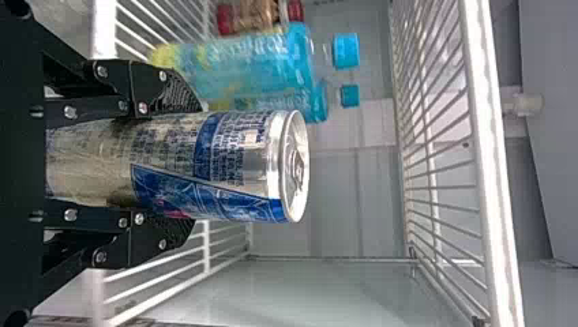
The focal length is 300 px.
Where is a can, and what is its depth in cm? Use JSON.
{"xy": [207, 165], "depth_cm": 12.3}
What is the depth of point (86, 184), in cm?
13.8
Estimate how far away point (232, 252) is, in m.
0.494
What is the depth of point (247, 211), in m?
0.126
